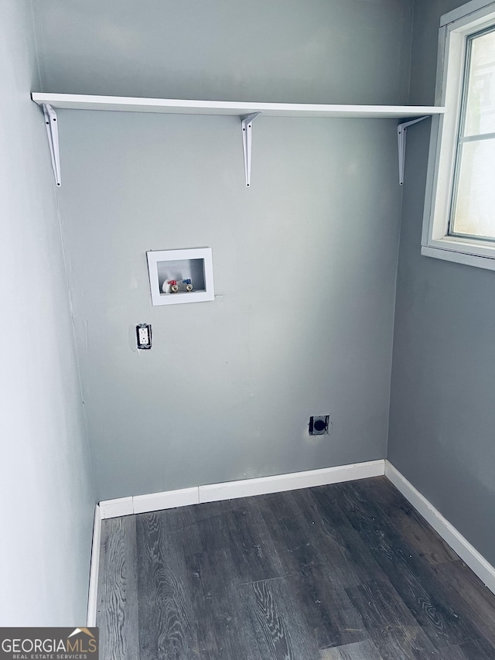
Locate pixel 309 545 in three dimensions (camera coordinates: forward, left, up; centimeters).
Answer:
(222, -28, -97)

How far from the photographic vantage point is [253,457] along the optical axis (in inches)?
100

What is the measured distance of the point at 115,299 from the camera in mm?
2180

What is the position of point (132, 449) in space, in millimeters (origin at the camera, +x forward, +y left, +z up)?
(2369, 553, -574)

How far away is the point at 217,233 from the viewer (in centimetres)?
223

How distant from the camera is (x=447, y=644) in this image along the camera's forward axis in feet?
5.66

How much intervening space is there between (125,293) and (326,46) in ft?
4.59

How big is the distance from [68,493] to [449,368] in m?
1.60

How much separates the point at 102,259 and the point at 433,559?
1.93 meters

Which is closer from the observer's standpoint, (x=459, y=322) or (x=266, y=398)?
(x=459, y=322)

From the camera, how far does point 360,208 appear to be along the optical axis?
7.79 feet

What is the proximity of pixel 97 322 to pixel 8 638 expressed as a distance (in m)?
1.49

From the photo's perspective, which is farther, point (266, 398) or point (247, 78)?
point (266, 398)

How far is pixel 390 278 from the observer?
2.50 m

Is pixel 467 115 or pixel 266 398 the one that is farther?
pixel 266 398

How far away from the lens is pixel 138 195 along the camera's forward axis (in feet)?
6.88

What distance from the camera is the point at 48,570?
115 cm

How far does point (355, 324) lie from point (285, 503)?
98 centimetres

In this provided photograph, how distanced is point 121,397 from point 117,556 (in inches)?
27.5

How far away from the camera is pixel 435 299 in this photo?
221 cm

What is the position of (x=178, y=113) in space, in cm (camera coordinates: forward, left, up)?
(202, 28, 89)
